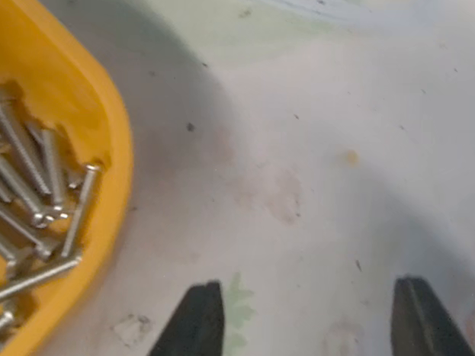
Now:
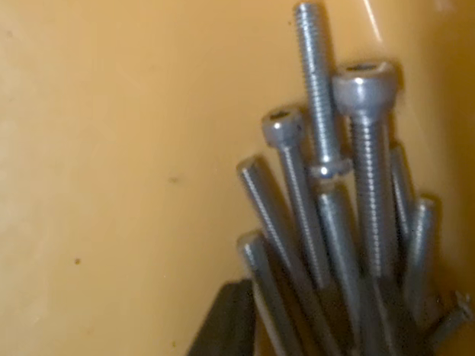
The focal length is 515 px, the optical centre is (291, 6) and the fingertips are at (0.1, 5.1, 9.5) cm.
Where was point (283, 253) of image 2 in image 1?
out of view
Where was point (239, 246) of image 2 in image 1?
out of view
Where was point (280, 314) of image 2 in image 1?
out of view
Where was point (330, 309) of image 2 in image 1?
[15, 207]
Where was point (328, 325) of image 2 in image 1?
[14, 216]
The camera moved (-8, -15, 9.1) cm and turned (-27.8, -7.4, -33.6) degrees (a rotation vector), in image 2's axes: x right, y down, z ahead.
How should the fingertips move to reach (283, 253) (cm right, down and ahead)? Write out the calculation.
Same point in image 1: out of view, so can't triangulate
Depth by eye ≈ 10.6 cm
Right of the camera ≈ -0.2 cm
Down from the camera ≈ 4.7 cm
From the fingertips = (right, down, depth) − fingertips = (-0.2, 4.7, 10.6) − (0.1, 5.1, 9.5) = (-0.3, -0.4, 1.1) cm
Between the fingers? maybe
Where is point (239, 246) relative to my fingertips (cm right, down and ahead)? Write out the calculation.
Same point in image 1: out of view, so can't triangulate
Depth by eye ≈ 10.6 cm
Right of the camera ≈ -1.1 cm
Down from the camera ≈ 4.6 cm
From the fingertips = (right, down, depth) − fingertips = (-1.1, 4.6, 10.6) − (0.1, 5.1, 9.5) = (-1.2, -0.5, 1.1) cm
Between the fingers? maybe
